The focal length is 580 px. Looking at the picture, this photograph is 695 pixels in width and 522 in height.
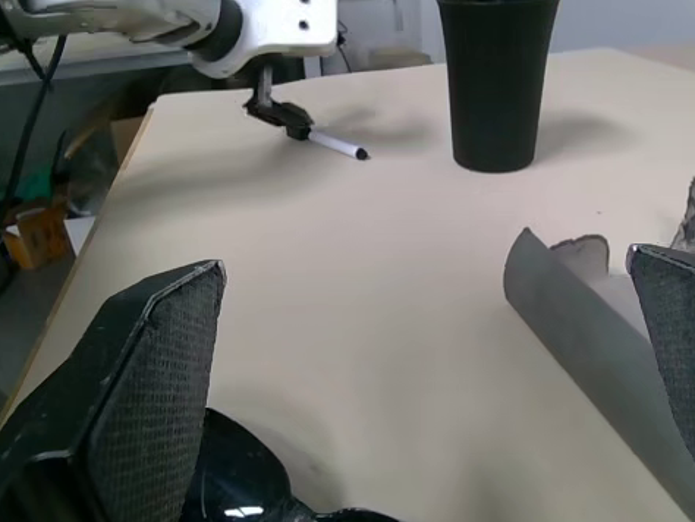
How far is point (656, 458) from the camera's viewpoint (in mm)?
179

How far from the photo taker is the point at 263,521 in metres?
0.161

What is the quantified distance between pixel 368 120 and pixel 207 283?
0.449 metres

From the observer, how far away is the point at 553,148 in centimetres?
43.0

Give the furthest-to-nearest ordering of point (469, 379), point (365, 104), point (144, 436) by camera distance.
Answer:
point (365, 104) → point (469, 379) → point (144, 436)

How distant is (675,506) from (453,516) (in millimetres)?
66

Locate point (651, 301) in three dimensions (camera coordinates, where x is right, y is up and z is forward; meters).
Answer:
(0.051, -0.007, 0.094)

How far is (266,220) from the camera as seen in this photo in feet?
1.200

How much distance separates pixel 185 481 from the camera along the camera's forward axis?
82 millimetres

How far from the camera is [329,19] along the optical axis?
0.406 metres

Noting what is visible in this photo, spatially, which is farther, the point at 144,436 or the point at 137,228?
the point at 137,228

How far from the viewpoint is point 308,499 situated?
18.8 centimetres

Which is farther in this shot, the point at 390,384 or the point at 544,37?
the point at 544,37

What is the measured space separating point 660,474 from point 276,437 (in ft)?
0.416

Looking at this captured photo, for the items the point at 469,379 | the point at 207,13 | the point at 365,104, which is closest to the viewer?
the point at 469,379

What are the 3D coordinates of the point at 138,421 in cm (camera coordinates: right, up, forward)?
(-2.4, -1.8, 6.7)

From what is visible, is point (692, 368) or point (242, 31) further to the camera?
point (242, 31)

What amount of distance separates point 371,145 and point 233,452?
12.98 inches

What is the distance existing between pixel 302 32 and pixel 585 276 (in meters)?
0.259

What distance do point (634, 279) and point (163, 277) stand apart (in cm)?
7.9

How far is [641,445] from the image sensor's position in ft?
0.607

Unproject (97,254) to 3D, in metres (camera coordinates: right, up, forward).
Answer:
(-0.150, 0.004, 0.352)

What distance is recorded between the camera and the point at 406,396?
0.222 metres
